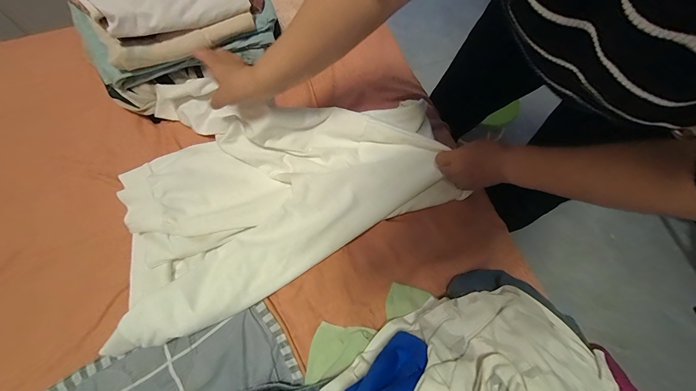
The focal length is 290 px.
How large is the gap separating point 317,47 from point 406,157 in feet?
0.82

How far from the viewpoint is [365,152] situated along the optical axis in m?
0.55

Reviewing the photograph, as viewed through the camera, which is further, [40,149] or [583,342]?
[40,149]

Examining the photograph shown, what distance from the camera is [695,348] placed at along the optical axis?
112.0cm

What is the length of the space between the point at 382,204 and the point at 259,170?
0.24m

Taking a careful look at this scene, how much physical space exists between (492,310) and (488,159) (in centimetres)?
21.9

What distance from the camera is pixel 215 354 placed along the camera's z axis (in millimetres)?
429

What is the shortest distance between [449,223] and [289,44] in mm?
391

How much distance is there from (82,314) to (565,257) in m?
1.54

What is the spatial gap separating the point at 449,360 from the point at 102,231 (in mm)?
582

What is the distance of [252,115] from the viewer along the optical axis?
502mm

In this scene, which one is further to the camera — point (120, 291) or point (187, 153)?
point (187, 153)

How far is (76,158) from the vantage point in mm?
541

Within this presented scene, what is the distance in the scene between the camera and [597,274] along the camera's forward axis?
1181mm

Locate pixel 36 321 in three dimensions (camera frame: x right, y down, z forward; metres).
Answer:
(-0.478, 0.193, 0.449)

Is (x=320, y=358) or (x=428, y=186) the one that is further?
(x=428, y=186)

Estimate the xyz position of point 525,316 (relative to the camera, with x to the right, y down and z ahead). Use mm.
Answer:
(224, 153, 370)

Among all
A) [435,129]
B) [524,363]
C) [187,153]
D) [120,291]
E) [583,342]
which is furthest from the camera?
[435,129]

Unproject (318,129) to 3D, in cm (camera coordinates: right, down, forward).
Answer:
(-5.7, -12.6, 56.0)

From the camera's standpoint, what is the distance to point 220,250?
476mm

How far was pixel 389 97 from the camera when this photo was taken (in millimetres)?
646

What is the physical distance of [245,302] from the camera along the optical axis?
1.442 feet

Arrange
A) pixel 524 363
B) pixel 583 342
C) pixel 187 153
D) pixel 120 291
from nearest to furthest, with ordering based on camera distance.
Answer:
pixel 524 363
pixel 583 342
pixel 120 291
pixel 187 153
